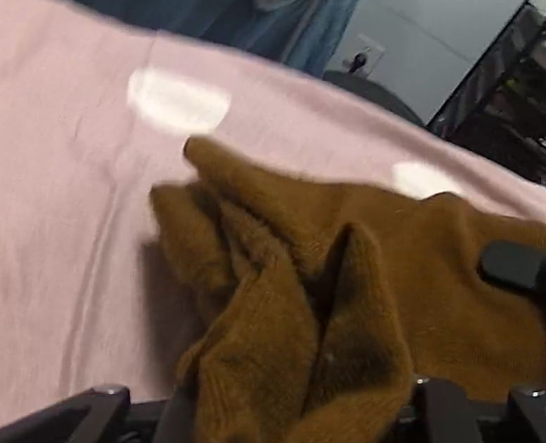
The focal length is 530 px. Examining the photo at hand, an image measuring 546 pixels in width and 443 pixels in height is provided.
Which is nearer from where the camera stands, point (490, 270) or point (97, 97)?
point (490, 270)

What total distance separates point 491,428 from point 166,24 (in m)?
0.729

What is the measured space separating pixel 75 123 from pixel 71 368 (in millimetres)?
140

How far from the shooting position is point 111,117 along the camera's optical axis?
27.6 centimetres

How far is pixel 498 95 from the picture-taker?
89.3 cm

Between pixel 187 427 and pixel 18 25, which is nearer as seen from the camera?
pixel 187 427

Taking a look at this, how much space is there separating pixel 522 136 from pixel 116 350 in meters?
0.916

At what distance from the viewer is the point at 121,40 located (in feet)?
1.127

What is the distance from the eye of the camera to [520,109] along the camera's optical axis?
88.3 cm

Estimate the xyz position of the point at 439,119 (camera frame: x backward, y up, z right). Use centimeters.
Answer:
(-121.8, 25.1, 40.4)

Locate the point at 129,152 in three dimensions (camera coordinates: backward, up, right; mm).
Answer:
(-262, 35, -74)

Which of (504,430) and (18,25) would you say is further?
(18,25)

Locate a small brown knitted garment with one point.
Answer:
(310, 313)

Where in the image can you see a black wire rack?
(543, 108)

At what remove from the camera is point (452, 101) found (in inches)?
47.38

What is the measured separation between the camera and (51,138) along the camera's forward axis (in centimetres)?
24.4

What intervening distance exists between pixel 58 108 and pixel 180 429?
22.6 centimetres

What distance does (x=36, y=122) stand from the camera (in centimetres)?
24.6

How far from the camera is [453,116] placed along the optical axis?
107.5 centimetres
